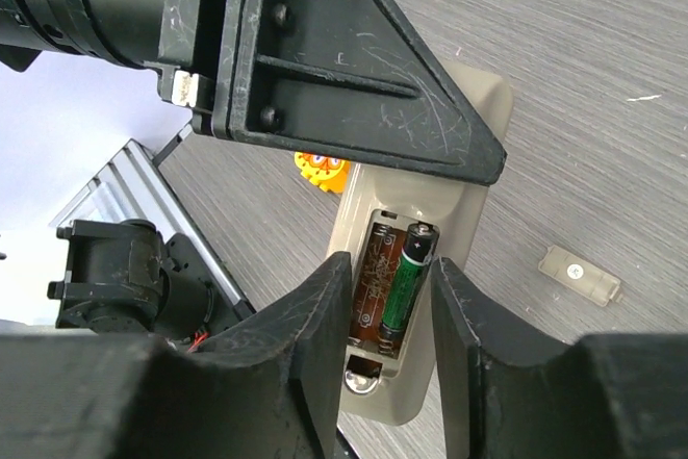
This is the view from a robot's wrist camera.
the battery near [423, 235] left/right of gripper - Right.
